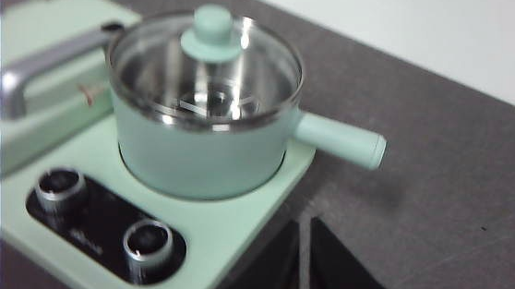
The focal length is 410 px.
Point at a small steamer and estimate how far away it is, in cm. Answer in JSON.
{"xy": [206, 155], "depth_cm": 31.2}
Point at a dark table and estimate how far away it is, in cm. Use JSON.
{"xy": [479, 218], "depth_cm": 47.6}
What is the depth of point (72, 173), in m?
0.322
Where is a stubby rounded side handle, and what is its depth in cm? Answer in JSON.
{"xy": [341, 140], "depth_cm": 35.2}
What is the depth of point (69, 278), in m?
0.288
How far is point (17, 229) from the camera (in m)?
0.301
